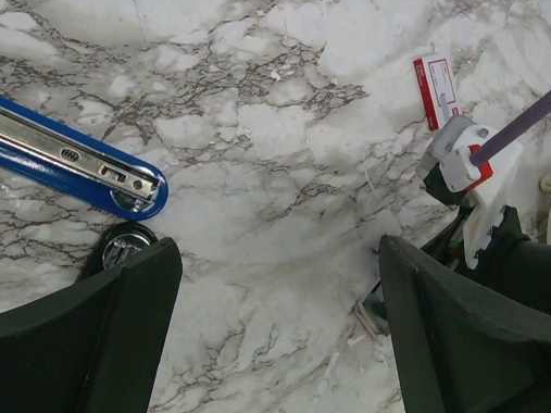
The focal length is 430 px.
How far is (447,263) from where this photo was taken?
257 millimetres

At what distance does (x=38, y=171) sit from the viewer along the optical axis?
0.780ft

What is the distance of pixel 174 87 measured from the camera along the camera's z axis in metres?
0.282

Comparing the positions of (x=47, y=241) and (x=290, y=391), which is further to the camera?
(x=290, y=391)

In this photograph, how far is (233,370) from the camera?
302mm

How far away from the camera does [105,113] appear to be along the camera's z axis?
26.2 cm

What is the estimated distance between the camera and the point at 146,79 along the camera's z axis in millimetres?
274

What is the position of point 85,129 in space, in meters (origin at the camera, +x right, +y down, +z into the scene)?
(-0.113, -0.046, 0.257)

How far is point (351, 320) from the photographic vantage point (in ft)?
1.154

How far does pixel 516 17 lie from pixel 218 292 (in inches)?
18.18

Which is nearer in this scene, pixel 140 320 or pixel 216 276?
pixel 140 320

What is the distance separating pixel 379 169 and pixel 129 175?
0.702 feet

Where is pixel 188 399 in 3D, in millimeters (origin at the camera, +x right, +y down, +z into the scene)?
(-57, 127, 286)

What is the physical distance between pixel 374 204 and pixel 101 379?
0.988ft

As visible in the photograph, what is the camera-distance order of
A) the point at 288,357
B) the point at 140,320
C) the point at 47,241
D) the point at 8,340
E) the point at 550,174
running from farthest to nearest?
the point at 550,174
the point at 288,357
the point at 47,241
the point at 140,320
the point at 8,340

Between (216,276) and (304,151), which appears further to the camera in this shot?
(304,151)

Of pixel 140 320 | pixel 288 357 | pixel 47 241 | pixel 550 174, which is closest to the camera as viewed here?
pixel 140 320

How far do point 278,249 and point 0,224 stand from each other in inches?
6.83

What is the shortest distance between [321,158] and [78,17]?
19.0cm

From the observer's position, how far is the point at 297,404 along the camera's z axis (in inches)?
12.86

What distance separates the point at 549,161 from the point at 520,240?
310 mm

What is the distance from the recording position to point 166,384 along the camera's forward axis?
0.917 ft

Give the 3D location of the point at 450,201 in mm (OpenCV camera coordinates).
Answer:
(100, -3, 238)
